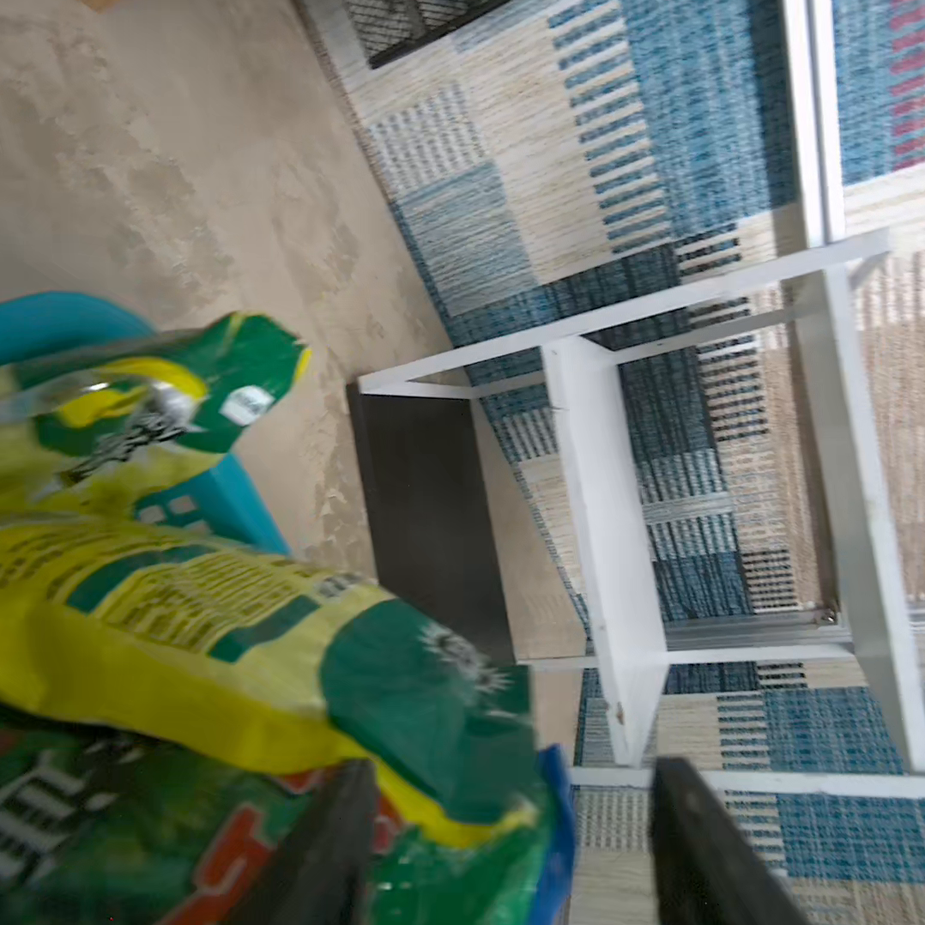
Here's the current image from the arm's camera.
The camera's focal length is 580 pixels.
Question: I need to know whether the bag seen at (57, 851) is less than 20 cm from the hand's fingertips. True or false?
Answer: true

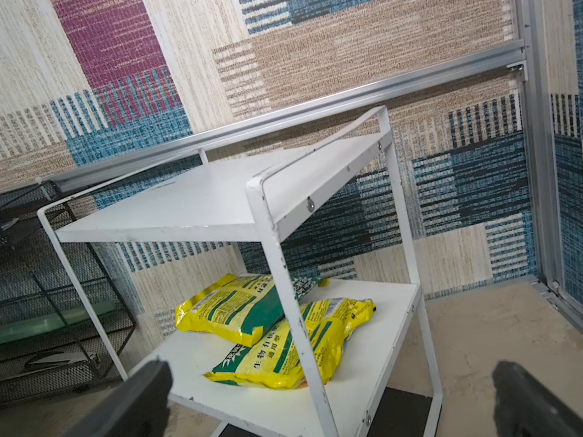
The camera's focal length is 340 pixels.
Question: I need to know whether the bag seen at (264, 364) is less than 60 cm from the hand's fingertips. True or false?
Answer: true

